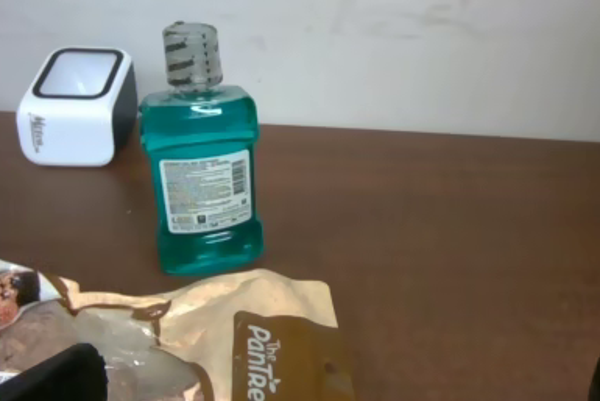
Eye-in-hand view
**Estimate how much forward motion is left before the fingertips draw level with the blue bottle at pixel (x=200, y=128).
a. 23.3 cm
b. 12.6 cm**
a

**The gripper tips — how far from the packet at pixel (x=228, y=361)?
a. 9.9 cm
b. 19.6 cm**
b

**Along the gripper's pointing direction, how far is the fingertip plane from the barcode at pixel (x=242, y=163)?
a. 24.9 cm
b. 3.4 cm
c. 6.6 cm
d. 12.8 cm**
a

